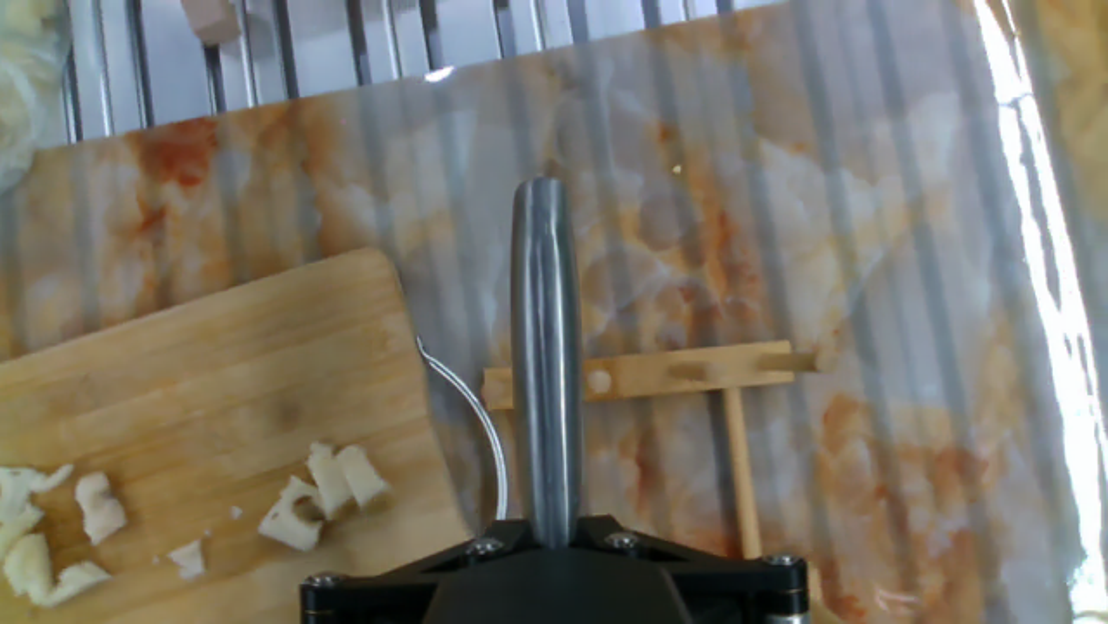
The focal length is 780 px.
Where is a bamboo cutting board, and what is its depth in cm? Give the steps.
Pixel: (182, 401)
Edge pixels: (44, 521), (426, 406)
Size in pixels = √((426 - 44)² + (521 - 406)²) = 399 px
True size ≈ 19.9 cm
Depth = focal length × true size / size in pixels = 780 × 19.9 / 399 = 38.9 cm
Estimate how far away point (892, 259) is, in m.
0.415
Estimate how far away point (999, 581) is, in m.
0.401
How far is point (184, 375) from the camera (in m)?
0.397
